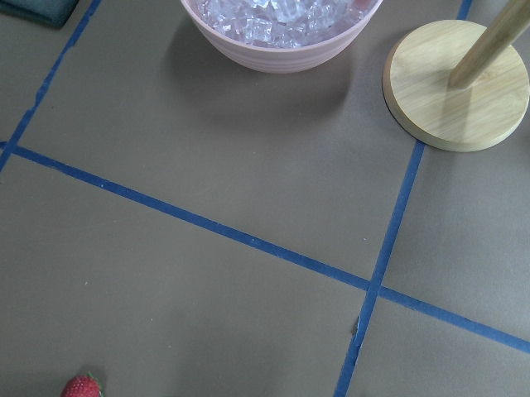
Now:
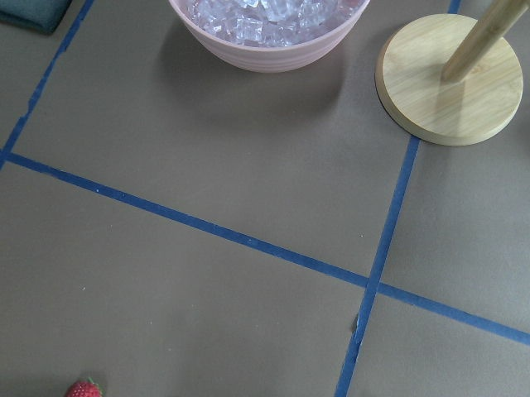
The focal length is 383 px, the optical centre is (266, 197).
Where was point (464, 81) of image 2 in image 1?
[471, 87]
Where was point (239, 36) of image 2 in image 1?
[248, 36]
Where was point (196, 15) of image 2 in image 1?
[206, 14]
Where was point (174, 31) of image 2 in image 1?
[183, 28]
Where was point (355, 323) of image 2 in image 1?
[356, 326]
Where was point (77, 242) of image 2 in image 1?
[80, 237]
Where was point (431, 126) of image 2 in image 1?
[436, 131]
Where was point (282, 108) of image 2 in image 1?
[289, 109]
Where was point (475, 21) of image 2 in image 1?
[484, 28]
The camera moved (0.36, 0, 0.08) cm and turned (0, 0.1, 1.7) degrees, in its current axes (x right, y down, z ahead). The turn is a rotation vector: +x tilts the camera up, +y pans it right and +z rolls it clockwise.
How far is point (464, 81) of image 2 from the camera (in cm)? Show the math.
In image 1: (471, 87)
Lens distortion: small
Without the rotation = (471, 87) rotated by (0, -0.1, -1.7) degrees = (467, 81)
Shift in x = 467 − 464 = 3 px, too small to triangulate
Depth by eye ≈ 39.1 cm
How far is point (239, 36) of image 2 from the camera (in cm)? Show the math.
In image 1: (248, 36)
Lens distortion: small
Without the rotation = (248, 36) rotated by (0, -0.1, -1.7) degrees = (243, 37)
Shift in x = 243 − 239 = 4 px, too small to triangulate
Depth by eye ≈ 36.3 cm
